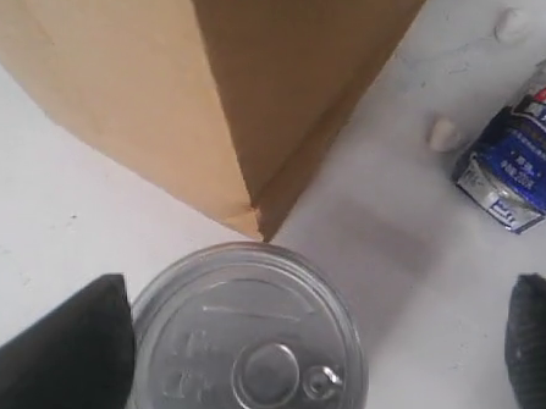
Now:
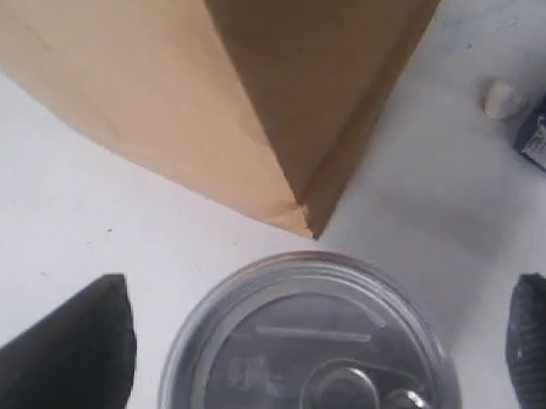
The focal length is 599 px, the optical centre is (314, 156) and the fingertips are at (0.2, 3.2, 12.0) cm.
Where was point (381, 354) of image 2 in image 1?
[306, 335]
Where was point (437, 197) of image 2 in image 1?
[379, 215]
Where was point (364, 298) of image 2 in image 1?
[298, 287]
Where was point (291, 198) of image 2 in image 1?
[246, 199]
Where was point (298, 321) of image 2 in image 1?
[238, 302]
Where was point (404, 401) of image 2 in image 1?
[321, 375]
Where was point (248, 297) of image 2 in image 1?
[196, 279]
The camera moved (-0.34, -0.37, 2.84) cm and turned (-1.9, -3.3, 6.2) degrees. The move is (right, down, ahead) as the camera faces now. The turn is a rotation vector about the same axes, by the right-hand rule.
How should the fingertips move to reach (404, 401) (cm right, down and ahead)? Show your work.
In image 1: (321, 375)
Lens distortion: small
With the camera's turn undone = (321, 375) rotated by (1.9, 3.3, -6.2) degrees = (378, 350)
Shift in y = 350 - 401 = -51 px
Pixels from centre = 350 - 156 = 194 px
Depth = (focal length * move down - pixels from centre * move ahead) / shift = (599 * (-0.37) - 194 * 2.84) / (-51) = (-221.63 - 550.96) / (-51) = -772.59 / (-51) = 15.1 cm
Right of the camera = (x - centre x) * depth / focal length = (404 - 314) * 15.1 / 599 = 2.3 cm
Down from the camera = (y - centre y) * depth / focal length = (401 - 156) * 15.1 / 599 = 6.2 cm
Offset = (right, down, depth) - fingertips = (2.3, 6.2, 15.1) - (0.2, 3.2, 12.0) = (2.1, 3.0, 3.1) cm
Would closing now pinch that exact spot? no
